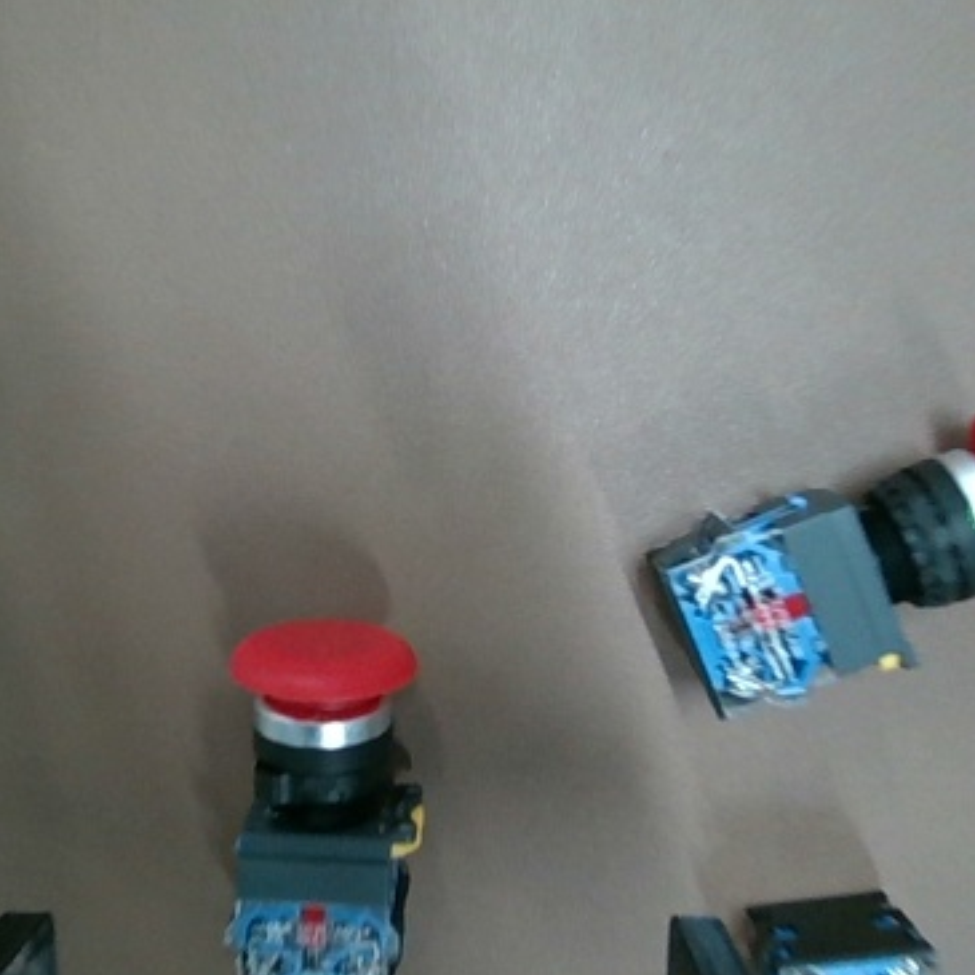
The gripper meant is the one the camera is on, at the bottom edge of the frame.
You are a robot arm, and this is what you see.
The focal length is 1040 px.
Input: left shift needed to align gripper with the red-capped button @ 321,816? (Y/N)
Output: Y
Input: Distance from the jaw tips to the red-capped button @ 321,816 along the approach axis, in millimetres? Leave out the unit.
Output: 50
